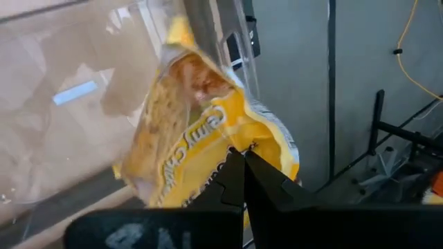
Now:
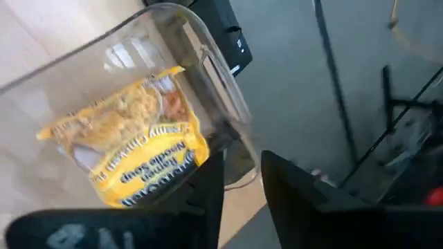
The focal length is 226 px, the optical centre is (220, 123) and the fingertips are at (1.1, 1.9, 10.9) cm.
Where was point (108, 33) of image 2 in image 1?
out of view
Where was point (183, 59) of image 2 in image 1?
[202, 34]
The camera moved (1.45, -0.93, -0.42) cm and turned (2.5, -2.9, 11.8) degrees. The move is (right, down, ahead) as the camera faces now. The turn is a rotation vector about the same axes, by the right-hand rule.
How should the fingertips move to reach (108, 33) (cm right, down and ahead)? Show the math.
Same point in image 1: out of view, so can't triangulate
Depth: about 21.5 cm
Right of the camera: about -10.8 cm
Down from the camera: about -8.7 cm
Offset = (right, down, depth) - fingertips = (-10.8, -8.7, 21.5) - (1.1, 1.9, 10.9) = (-11.9, -10.6, 10.6) cm
Between the fingers? no
